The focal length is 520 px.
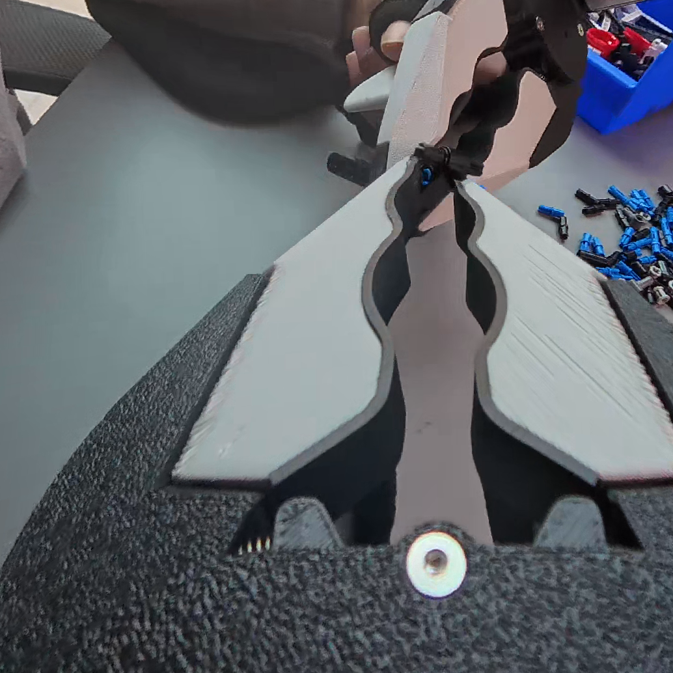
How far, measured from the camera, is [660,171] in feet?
1.097

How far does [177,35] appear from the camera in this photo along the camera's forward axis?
0.309 metres

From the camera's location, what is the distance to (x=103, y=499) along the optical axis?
0.073 m

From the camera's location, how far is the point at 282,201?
0.900 ft

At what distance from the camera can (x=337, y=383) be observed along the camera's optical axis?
8.0 cm

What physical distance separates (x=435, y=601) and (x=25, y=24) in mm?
479

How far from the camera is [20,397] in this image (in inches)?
8.36

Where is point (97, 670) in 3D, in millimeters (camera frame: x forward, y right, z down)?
(57, -19, 27)

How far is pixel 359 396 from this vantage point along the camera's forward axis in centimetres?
7.7

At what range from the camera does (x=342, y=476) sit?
0.075 m

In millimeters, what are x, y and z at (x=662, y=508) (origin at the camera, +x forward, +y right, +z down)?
(60, 38, 20)

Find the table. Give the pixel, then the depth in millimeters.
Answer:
[122, 245], 249 millimeters

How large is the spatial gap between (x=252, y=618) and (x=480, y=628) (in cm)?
2.1
